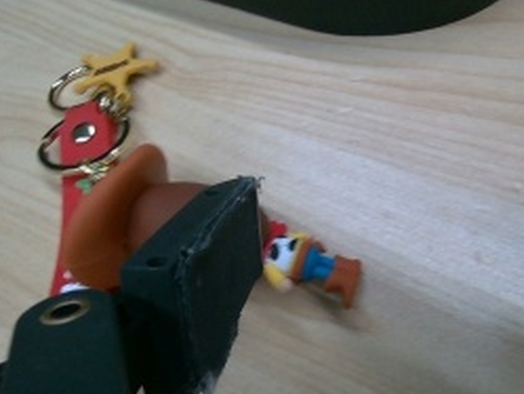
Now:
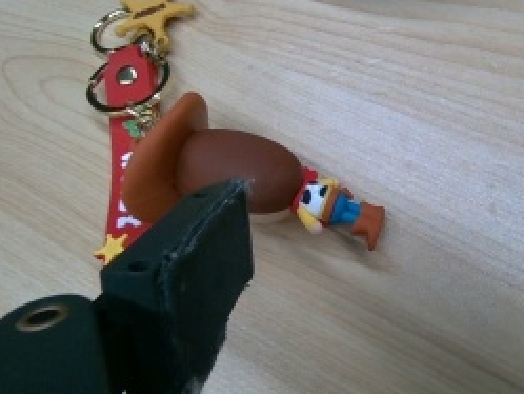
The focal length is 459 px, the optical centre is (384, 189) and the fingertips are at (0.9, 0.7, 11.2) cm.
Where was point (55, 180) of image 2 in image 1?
out of view
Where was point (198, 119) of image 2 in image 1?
[157, 171]
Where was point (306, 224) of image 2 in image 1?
[274, 282]
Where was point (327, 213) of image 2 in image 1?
[297, 269]
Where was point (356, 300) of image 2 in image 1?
[333, 366]
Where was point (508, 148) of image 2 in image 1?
[489, 192]
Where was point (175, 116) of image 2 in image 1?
[130, 165]
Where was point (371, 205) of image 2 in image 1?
[346, 258]
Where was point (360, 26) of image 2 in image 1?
[331, 76]
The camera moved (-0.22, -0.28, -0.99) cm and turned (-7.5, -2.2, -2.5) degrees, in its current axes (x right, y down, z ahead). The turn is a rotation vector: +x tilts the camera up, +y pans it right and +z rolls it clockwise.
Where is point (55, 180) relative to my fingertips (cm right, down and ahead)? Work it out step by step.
Same point in image 1: out of view, so can't triangulate
Depth ≈ 15.6 cm
Right of the camera = (x - centre x) · depth / focal length = (55 - 384) · 15.6 / 459 = -11.2 cm
Down from the camera = (y - centre y) · depth / focal length = (180 - 189) · 15.6 / 459 = -0.3 cm
From the fingertips = (right, down, depth) - fingertips = (-11.2, -0.3, 15.6) - (0.9, 0.7, 11.2) = (-12.1, -1.0, 4.4) cm
If I closed now, would that point be between the fingertips? no
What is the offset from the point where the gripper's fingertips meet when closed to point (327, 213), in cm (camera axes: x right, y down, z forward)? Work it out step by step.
Same point in image 1: (297, 269)
Lens distortion: small
With the camera's turn undone = (297, 269) rotated by (7.5, 2.2, 2.5) degrees = (314, 204)
Disparity in x = 314 - 327 = -13 px
Pixels from centre = 314 - 384 = -70 px
Depth = (focal length · move right - pixels from centre · move ahead) / disparity = (459 · (-0.22) - (-70) · (-0.99)) / (-13) = (-100.98 - 69.3) / (-13) = -170.28 / (-13) = 13.1 cm
Right of the camera = (x - centre x) · depth / focal length = (327 - 384) · 13.1 / 459 = -1.6 cm
Down from the camera = (y - centre y) · depth / focal length = (213 - 189) · 13.1 / 459 = 0.7 cm
From the fingertips = (right, down, depth) - fingertips = (-1.6, 0.7, 13.1) - (0.9, 0.7, 11.2) = (-2.5, 0.0, 1.9) cm
If I closed now, would that point be between the fingertips? no
